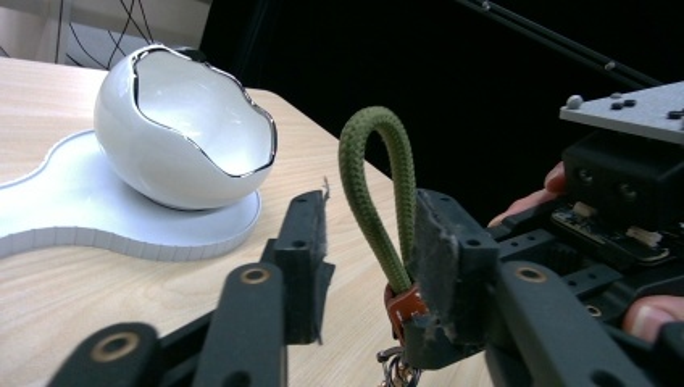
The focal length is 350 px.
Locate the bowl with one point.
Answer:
[181, 128]

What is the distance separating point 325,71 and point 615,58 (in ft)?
2.923

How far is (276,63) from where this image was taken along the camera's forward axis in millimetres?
1377

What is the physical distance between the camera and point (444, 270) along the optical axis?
79mm

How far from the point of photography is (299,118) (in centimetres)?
61.3

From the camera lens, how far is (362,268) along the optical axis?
1.173 feet

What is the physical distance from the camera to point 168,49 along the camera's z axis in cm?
24.7

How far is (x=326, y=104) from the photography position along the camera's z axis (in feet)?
4.365

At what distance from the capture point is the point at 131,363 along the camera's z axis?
0.167ft

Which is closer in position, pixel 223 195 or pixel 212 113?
pixel 223 195

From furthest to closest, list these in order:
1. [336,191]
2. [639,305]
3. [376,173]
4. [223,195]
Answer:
[376,173] → [336,191] → [223,195] → [639,305]

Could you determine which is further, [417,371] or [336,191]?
[336,191]

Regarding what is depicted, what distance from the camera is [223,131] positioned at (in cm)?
32.0

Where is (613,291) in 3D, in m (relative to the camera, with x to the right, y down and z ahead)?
(0.103, 0.037, 0.131)

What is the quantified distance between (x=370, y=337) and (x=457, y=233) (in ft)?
0.770

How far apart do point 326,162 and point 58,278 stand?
1.151 feet

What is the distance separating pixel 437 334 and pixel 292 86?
1.352 m

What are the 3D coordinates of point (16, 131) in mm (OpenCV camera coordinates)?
(-267, -51, 285)
